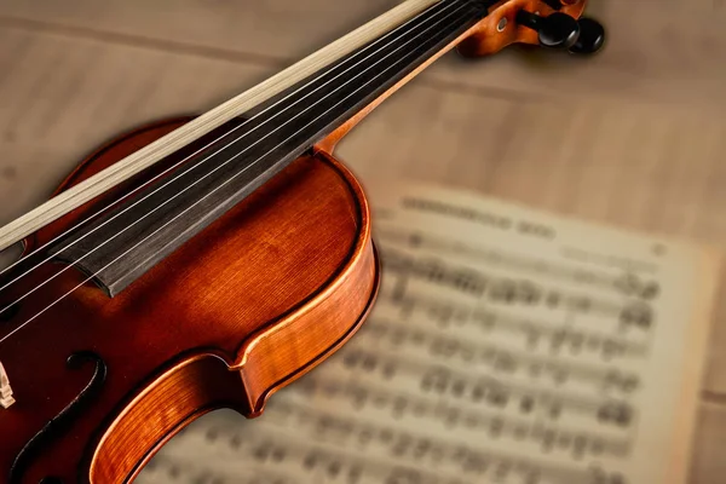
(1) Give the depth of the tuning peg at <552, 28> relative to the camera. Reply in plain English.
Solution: Approximately 648mm.
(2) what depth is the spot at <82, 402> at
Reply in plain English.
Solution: About 524mm.
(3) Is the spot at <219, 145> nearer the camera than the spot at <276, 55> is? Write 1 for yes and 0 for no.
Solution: 1
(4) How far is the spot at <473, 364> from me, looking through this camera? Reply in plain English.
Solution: Maybe 590mm.
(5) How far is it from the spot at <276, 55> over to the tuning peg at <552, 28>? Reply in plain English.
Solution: Just about 136mm.
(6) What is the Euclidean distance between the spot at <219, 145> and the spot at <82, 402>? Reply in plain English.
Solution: roughly 125mm
